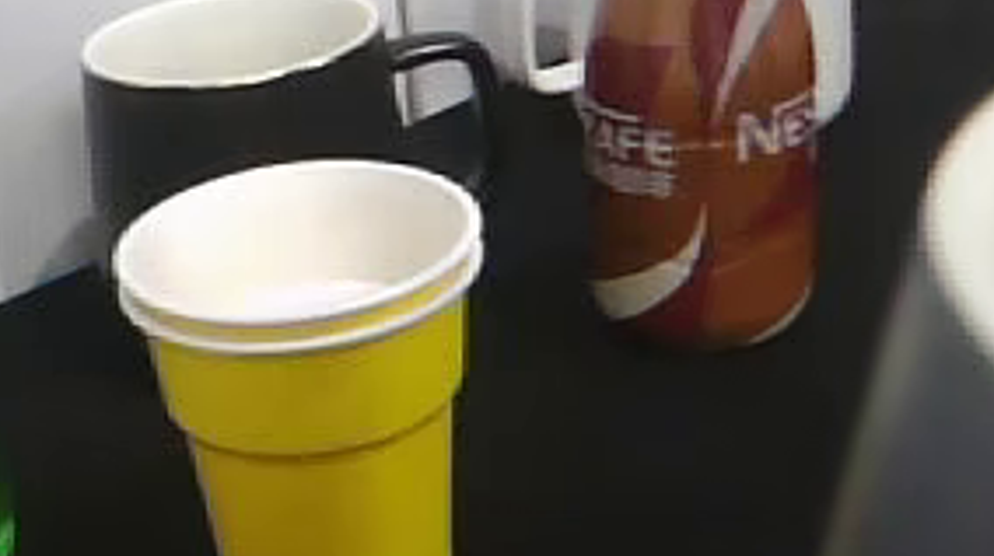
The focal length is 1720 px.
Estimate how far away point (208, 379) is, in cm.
31.6
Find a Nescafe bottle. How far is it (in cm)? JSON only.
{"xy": [701, 120], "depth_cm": 40.9}
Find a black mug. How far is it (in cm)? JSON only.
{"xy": [211, 85], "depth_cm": 42.0}
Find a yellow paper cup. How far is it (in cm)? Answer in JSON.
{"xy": [358, 330], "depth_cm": 30.7}
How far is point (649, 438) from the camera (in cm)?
39.9
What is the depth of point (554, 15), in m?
0.574
